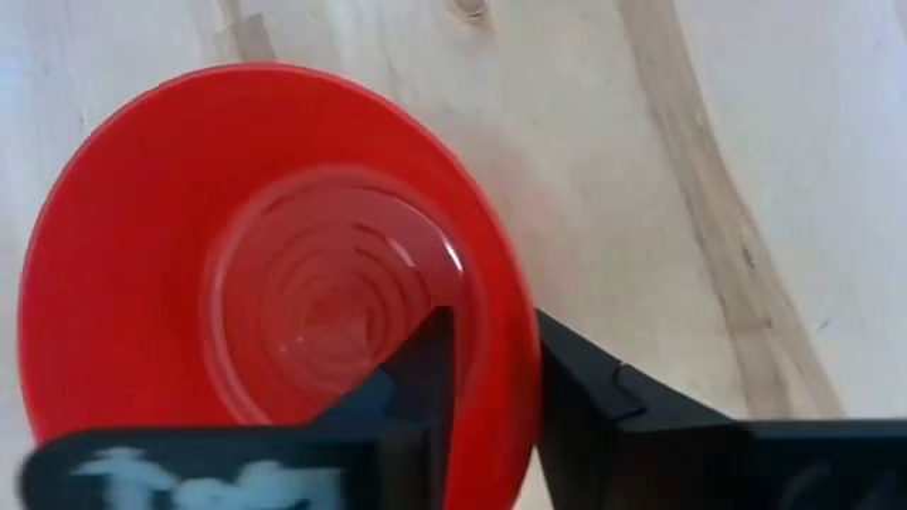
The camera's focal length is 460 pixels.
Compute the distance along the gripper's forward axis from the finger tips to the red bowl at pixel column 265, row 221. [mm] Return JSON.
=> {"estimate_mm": 32}
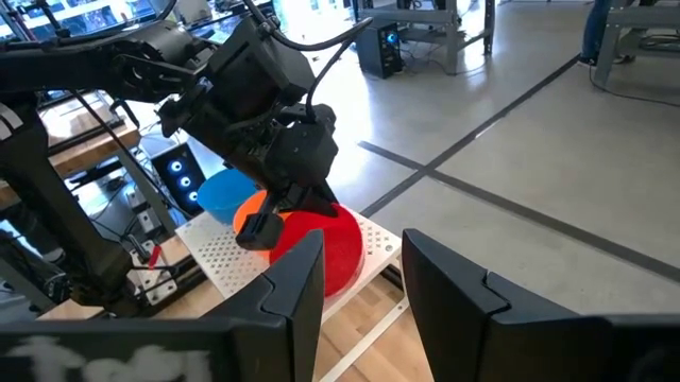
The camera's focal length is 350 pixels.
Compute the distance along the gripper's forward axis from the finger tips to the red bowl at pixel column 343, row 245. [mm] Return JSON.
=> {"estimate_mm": 281}
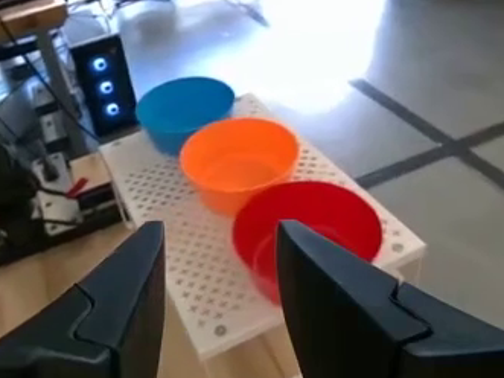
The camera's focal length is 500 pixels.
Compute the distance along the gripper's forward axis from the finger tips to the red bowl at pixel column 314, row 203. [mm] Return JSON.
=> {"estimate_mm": 307}
